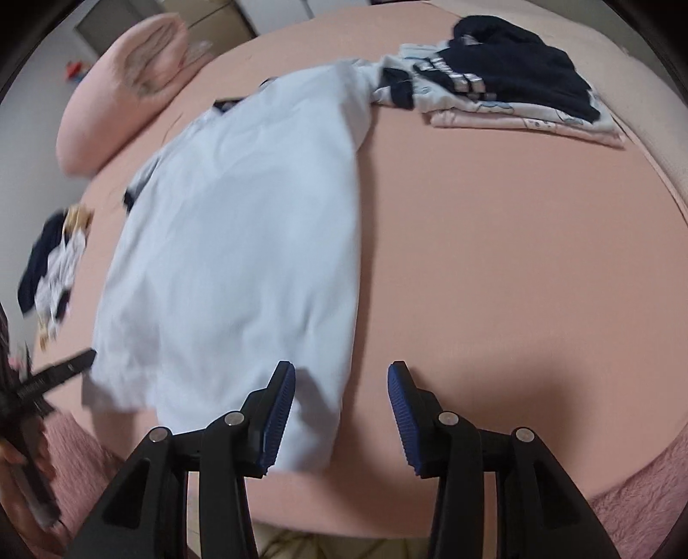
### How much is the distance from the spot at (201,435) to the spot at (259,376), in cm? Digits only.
6.7

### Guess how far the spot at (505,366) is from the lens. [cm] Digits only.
11.7

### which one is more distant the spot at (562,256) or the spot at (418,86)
spot at (418,86)

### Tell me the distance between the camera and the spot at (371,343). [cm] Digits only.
14.1

